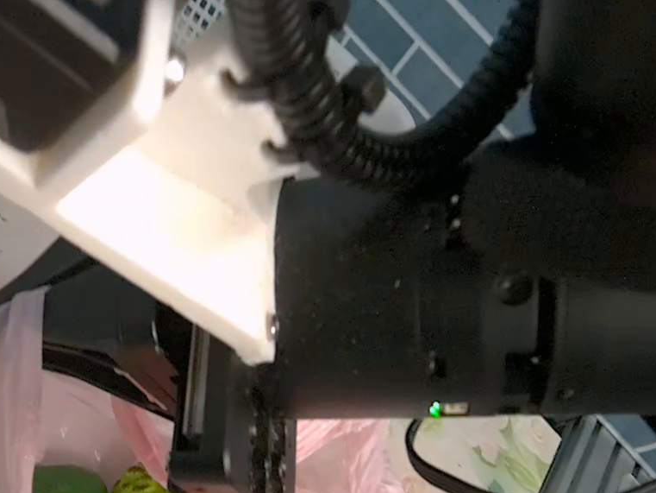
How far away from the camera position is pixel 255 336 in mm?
115

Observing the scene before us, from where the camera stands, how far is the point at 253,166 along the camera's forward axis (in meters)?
0.11

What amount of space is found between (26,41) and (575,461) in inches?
28.68

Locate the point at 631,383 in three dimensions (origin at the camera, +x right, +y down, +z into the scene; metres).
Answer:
(0.052, 0.025, 0.122)

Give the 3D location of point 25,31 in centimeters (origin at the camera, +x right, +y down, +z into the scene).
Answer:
(-3.4, -2.3, 6.5)

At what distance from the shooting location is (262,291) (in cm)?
12.1

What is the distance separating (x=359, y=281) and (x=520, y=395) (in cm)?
3.7

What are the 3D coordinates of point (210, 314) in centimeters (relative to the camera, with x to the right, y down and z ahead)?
(-2.2, 1.2, 10.8)

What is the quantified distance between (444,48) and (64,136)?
0.64m

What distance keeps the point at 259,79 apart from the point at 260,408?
6.7 cm

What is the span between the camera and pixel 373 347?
0.12 metres

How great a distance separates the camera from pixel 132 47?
73mm

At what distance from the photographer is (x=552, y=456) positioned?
68.6 cm

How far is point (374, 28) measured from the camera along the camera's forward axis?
0.70m

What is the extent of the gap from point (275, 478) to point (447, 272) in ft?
0.19

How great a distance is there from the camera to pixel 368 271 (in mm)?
127

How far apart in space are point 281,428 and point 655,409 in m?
0.07

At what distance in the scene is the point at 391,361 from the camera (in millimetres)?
123
